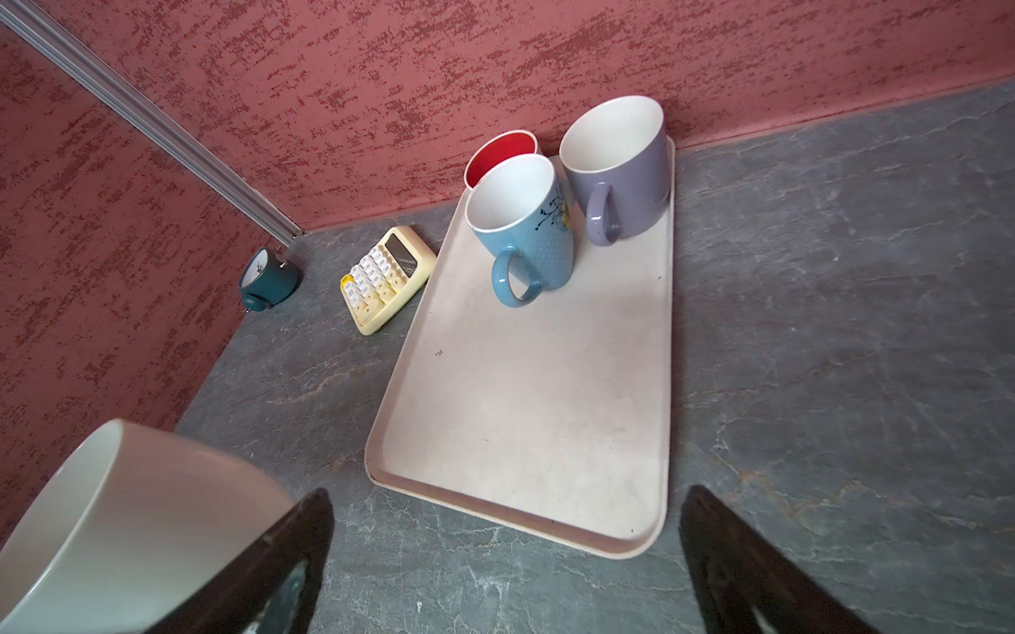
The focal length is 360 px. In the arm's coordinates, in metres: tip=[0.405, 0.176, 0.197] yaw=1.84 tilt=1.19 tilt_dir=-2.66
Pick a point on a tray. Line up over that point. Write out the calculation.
Tray: at (519, 430)
Where the gripper would land: (632, 568)
Gap right in the picture: about -0.069 m
Gap up in the picture: about 0.092 m
Picture right, in the arm's axes = (cos(yaw), sin(yaw)) = (cos(1.84), sin(1.84)) = (-0.266, 0.964)
Picture up, in the arm's axes = (-sin(yaw), cos(yaw)) = (-0.964, -0.266)
Move = gap right * picture right + gap up * picture up = -0.069 * (-0.266, 0.964) + 0.092 * (-0.964, -0.266) = (-0.070, -0.091) m
Goal = tip + move = (0.405, 0.176) + (-0.070, -0.091) = (0.335, 0.085) m
Length of the move = sqrt((-0.070)^2 + (-0.091)^2) = 0.115 m
Lined up to begin with (within 0.02 m)? 0.115 >= 0.02, so no
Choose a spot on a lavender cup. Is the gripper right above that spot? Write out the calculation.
Lavender cup: at (636, 203)
Where the gripper would land: (632, 568)
Gap right in the picture: about 0.069 m
Gap up in the picture: about 0.238 m
Picture right, in the arm's axes = (cos(yaw), sin(yaw)) = (cos(1.84), sin(1.84)) = (-0.266, 0.964)
Picture up, in the arm's axes = (-sin(yaw), cos(yaw)) = (-0.964, -0.266)
Move = gap right * picture right + gap up * picture up = 0.069 * (-0.266, 0.964) + 0.238 * (-0.964, -0.266) = (-0.248, 0.003) m
Goal = tip + move = (0.405, 0.176) + (-0.248, 0.003) = (0.157, 0.179) m
Length of the move = sqrt((-0.248)^2 + 0.003^2) = 0.248 m
Lined up (within 0.02 m)? 0.248 >= 0.02, so no
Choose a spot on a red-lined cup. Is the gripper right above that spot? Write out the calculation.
Red-lined cup: at (513, 143)
Where the gripper would land: (632, 568)
Gap right in the picture: about -0.028 m
Gap up in the picture: about 0.354 m
Picture right, in the arm's axes = (cos(yaw), sin(yaw)) = (cos(1.84), sin(1.84)) = (-0.266, 0.964)
Picture up, in the arm's axes = (-sin(yaw), cos(yaw)) = (-0.964, -0.266)
Move = gap right * picture right + gap up * picture up = -0.028 * (-0.266, 0.964) + 0.354 * (-0.964, -0.266) = (-0.334, -0.121) m
Goal = tip + move = (0.405, 0.176) + (-0.334, -0.121) = (0.071, 0.055) m
Length of the move = sqrt((-0.334)^2 + (-0.121)^2) = 0.355 m
Lined up (within 0.02 m)? 0.355 >= 0.02, so no
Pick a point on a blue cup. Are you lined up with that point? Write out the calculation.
Blue cup: at (530, 223)
Where the gripper would land: (632, 568)
Gap right in the picture: about -0.009 m
Gap up in the picture: about 0.199 m
Picture right, in the arm's axes = (cos(yaw), sin(yaw)) = (cos(1.84), sin(1.84)) = (-0.266, 0.964)
Picture up, in the arm's axes = (-sin(yaw), cos(yaw)) = (-0.964, -0.266)
Move = gap right * picture right + gap up * picture up = -0.009 * (-0.266, 0.964) + 0.199 * (-0.964, -0.266) = (-0.189, -0.062) m
Goal = tip + move = (0.405, 0.176) + (-0.189, -0.062) = (0.216, 0.114) m
Length of the move = sqrt((-0.189)^2 + (-0.062)^2) = 0.199 m
Lined up (within 0.02 m)? 0.199 >= 0.02, so no
